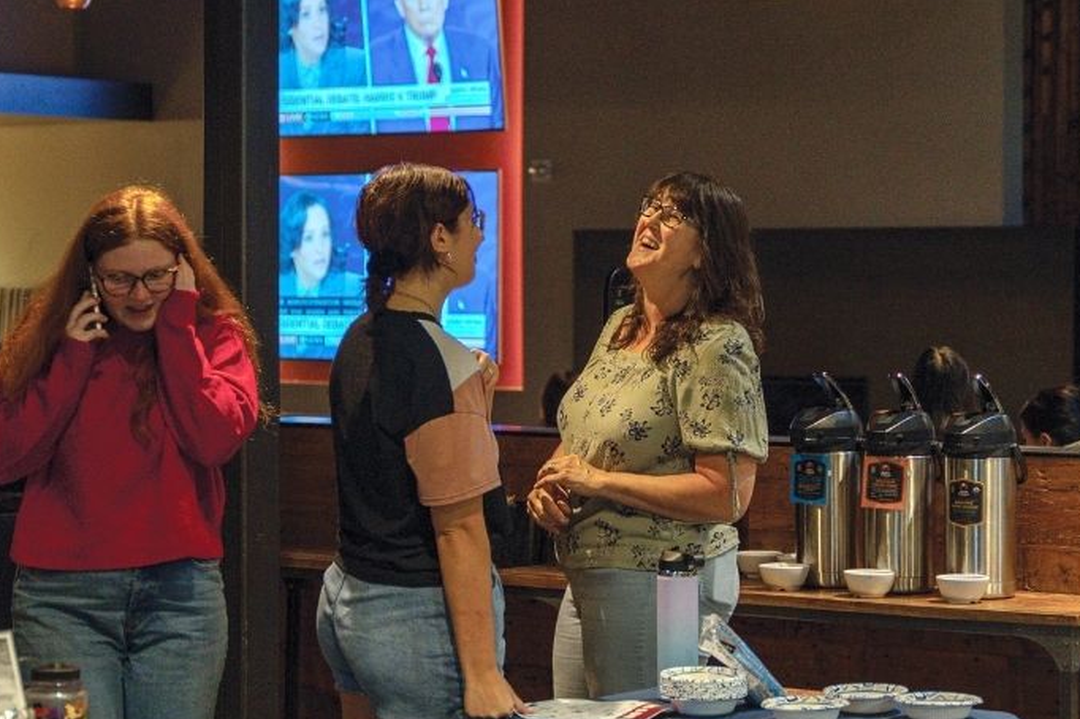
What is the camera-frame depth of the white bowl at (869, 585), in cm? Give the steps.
Edges: (844, 578), (895, 578)
Physical size across the view ≈ 11.6 cm
Apparent size = 895 - 844 = 51 px
Focal length ≈ 3820 px
Distance from the camera = focal length * physical size / apparent size = 3820 * 11.6 / 51 = 868.9 cm
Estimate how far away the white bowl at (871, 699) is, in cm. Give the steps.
Edges: (823, 691), (908, 691)
Physical size across the view ≈ 13.6 cm
Apparent size = 908 - 823 = 85 px
Distance from the camera = focal length * physical size / apparent size = 3820 * 13.6 / 85 = 611.2 cm
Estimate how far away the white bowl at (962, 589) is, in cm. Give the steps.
Edges: (935, 585), (989, 585)
Physical size across the view ≈ 11.8 cm
Apparent size = 989 - 935 = 54 px
Distance from the camera = focal length * physical size / apparent size = 3820 * 11.8 / 54 = 834.7 cm
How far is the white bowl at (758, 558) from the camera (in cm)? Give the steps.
Edges: (737, 555), (782, 556)
Physical size across the view ≈ 10.8 cm
Apparent size = sqrt((782 - 737)^2 + (556 - 555)^2) = 45 px
Distance from the camera = focal length * physical size / apparent size = 3820 * 10.8 / 45 = 916.8 cm
